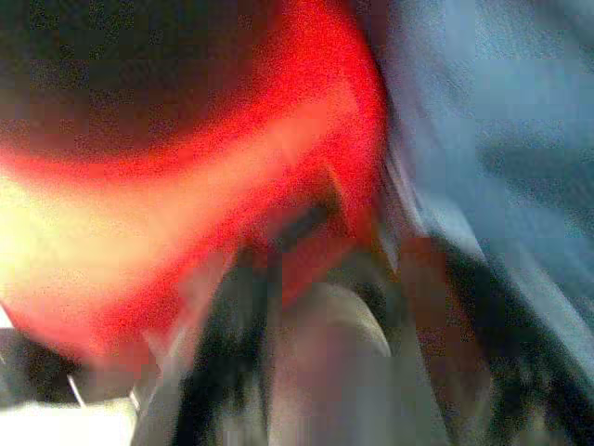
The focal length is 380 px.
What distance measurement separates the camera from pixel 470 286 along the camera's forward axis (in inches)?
2.74

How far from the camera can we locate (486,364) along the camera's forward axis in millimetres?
60

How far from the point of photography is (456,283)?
7.1cm

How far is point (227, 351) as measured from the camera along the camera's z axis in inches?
2.38
